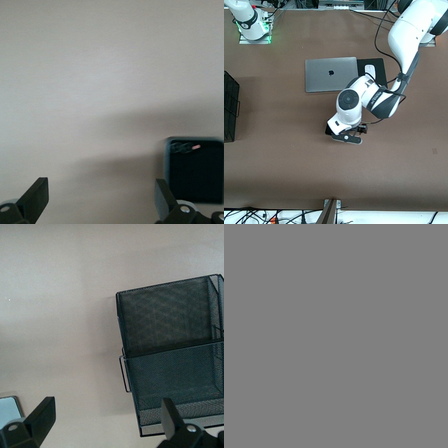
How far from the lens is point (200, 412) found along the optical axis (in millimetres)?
437

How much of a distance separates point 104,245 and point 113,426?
1.797ft

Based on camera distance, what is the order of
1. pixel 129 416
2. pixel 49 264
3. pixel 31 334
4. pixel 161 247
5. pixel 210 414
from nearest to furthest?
pixel 210 414, pixel 161 247, pixel 49 264, pixel 31 334, pixel 129 416

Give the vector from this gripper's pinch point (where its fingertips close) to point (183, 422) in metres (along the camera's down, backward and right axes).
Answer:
(-0.005, 0.052, 0.047)

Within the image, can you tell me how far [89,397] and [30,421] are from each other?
476 millimetres

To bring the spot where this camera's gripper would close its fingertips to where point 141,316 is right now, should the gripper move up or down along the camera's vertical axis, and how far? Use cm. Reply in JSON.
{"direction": "up", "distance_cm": 11.5}

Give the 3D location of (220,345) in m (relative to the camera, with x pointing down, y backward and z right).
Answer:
(0.025, -0.451, 0.282)

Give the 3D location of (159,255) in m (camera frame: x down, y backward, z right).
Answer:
(-0.212, -0.464, 0.125)

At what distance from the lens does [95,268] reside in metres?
0.484

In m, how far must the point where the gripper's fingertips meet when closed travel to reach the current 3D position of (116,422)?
0.479

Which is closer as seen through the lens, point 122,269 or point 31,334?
point 122,269

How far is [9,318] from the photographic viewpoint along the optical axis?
0.533 meters

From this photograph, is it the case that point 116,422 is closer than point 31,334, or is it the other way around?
point 31,334

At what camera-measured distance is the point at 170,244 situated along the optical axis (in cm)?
45.7

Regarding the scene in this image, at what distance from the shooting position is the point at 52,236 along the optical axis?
475 mm

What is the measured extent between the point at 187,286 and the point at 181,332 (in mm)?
127

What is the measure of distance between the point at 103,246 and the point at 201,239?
252 millimetres

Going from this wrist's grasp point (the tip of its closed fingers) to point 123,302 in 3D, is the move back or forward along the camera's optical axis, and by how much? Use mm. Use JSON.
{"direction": "forward", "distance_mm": 333}

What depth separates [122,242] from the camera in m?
0.465

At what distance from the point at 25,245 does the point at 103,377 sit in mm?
423

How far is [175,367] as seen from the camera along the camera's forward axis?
52.4cm

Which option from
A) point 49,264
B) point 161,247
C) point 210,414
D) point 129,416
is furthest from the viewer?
point 129,416

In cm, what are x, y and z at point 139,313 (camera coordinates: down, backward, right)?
(-6.3, -50.0, 7.8)

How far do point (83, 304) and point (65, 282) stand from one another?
0.074m

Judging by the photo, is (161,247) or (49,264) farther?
(49,264)

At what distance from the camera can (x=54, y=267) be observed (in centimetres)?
49.1

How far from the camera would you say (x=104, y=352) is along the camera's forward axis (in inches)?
21.04
